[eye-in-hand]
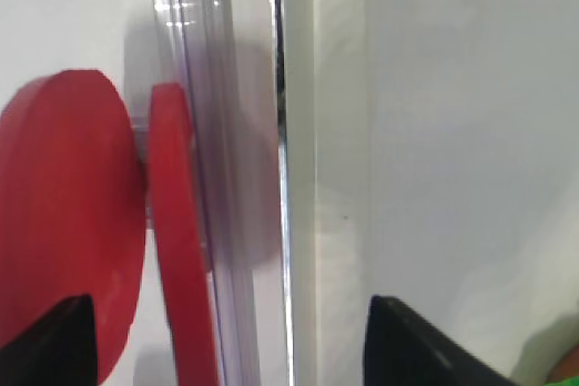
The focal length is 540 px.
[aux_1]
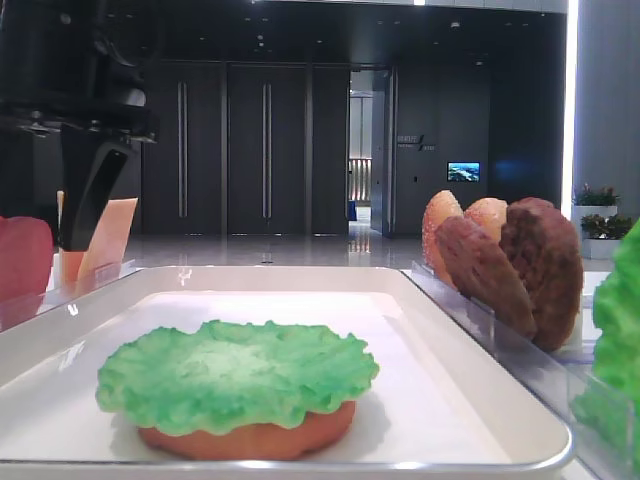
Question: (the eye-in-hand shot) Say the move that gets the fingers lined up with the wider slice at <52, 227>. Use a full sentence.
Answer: For the TCP to aim directly at the wider slice at <52, 227>, the required in-plane correction is 3.6 centimeters left and 2.3 centimeters up.

